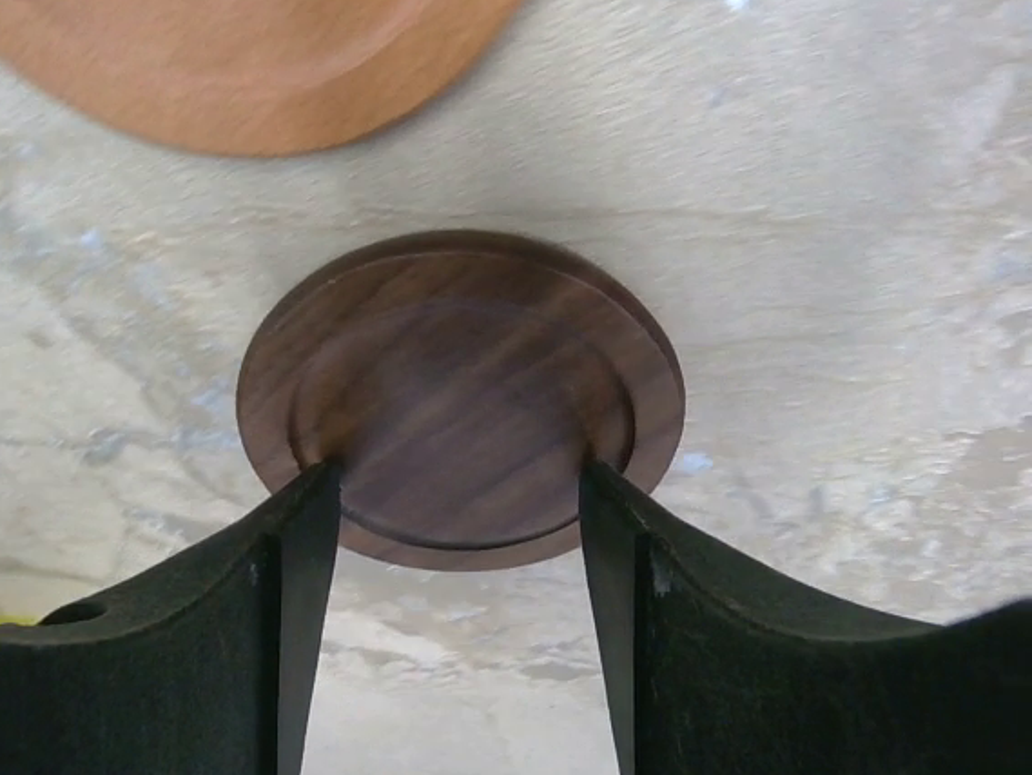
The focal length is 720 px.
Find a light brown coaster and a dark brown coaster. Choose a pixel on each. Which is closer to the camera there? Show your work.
Light brown coaster: pixel (218, 37), depth ~ 9.5 cm
Dark brown coaster: pixel (461, 372), depth ~ 13.2 cm
Compare the depths: 9.5 < 13.2
Closer: light brown coaster
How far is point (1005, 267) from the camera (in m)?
0.126
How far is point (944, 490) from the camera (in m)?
0.166
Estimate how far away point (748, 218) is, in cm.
12.0
